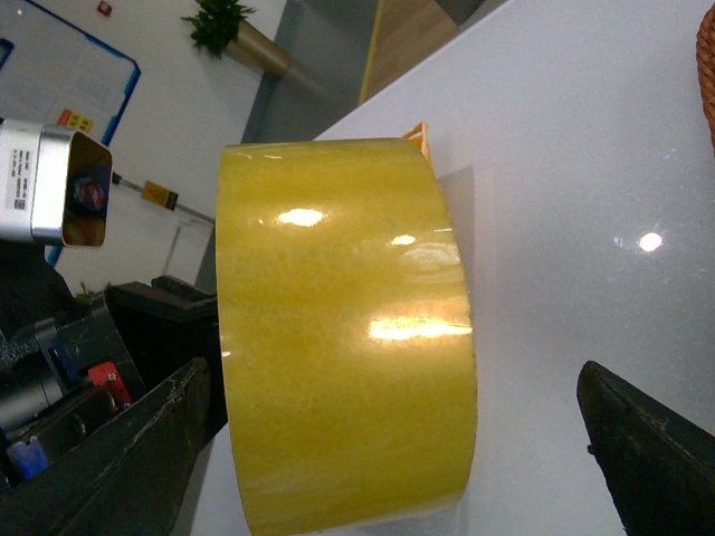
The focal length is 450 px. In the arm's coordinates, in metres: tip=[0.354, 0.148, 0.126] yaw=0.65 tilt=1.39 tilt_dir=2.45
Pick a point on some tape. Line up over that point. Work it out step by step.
Tape: pixel (346, 318)
Where the gripper would land: (392, 372)
Error right in the picture ~ 0.009 m (measured parallel to the ground, though from here the point appears left of the landing spot)
Error up in the picture ~ 0.000 m
Picture right, in the arm's axes = (cos(yaw), sin(yaw)) = (cos(0.65), sin(0.65)) = (0.796, 0.605)
Picture up, in the arm's axes = (-sin(yaw), cos(yaw)) = (-0.605, 0.796)
Move = error right * picture right + error up * picture up = 0.009 * (0.796, 0.605) + 0.000 * (-0.605, 0.796) = (0.007, 0.005) m
Goal = tip + move = (0.354, 0.148) + (0.007, 0.005) = (0.361, 0.153) m
Distance to move = sqrt(0.007**2 + 0.005**2) = 0.009 m
Lined up before moving (within 0.02 m)? 0.009 < 0.02, so yes
